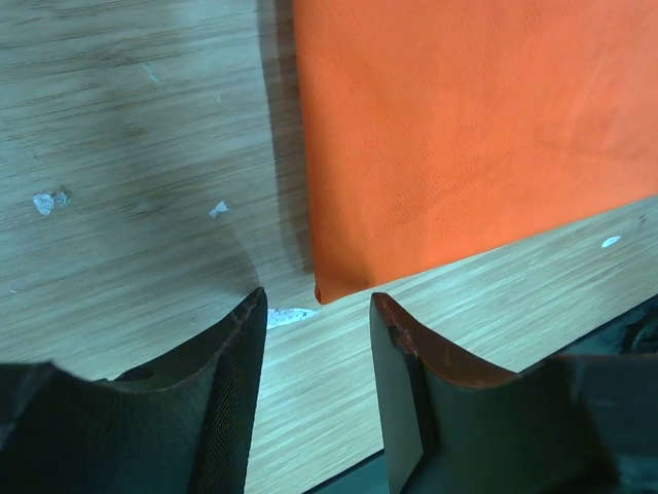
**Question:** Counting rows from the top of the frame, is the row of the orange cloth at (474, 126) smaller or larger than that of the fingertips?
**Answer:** smaller

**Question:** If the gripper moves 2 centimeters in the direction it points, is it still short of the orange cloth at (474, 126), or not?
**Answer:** yep

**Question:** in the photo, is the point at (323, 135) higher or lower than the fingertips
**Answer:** higher

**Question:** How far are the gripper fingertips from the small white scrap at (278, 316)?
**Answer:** 2.4 centimeters

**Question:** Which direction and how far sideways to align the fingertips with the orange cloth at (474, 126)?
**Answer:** right by 5.7 centimeters

